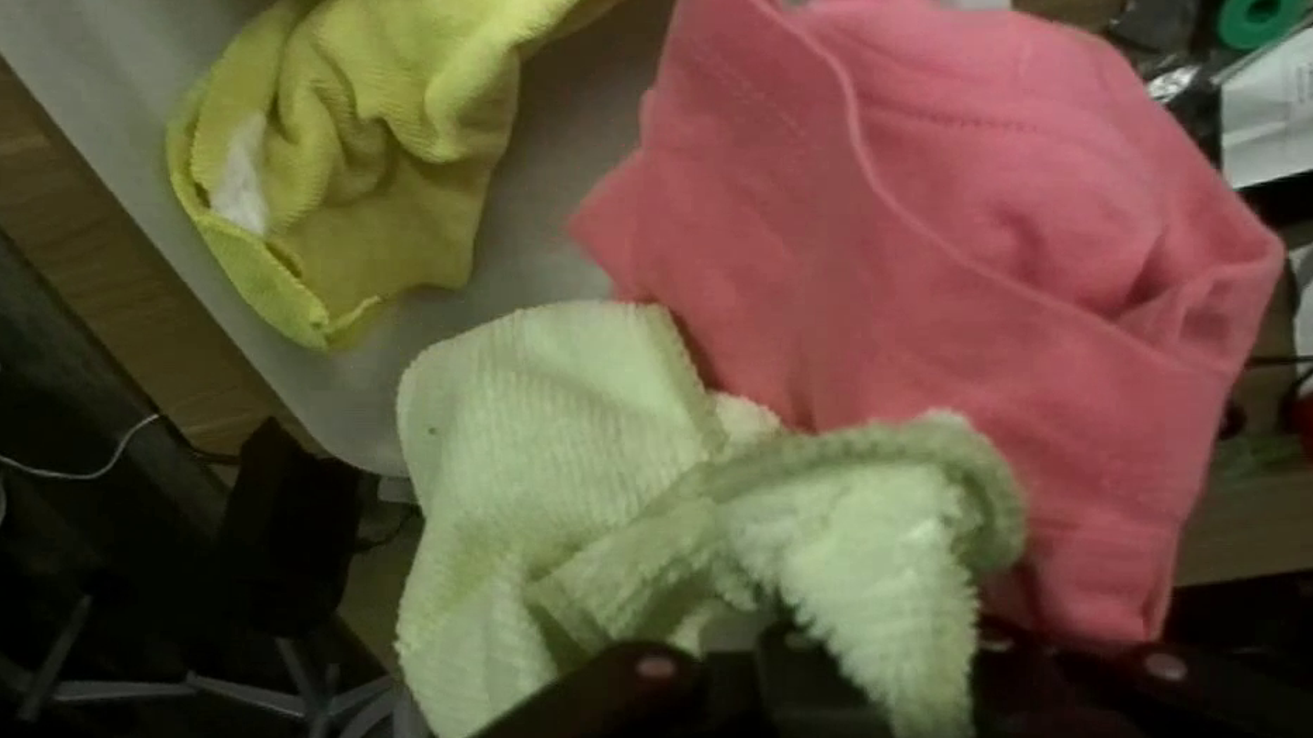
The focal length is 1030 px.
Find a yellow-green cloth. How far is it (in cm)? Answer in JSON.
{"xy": [338, 138], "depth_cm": 35.1}
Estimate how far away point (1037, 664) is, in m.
0.12
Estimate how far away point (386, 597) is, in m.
1.16
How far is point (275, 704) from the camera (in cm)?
264.5
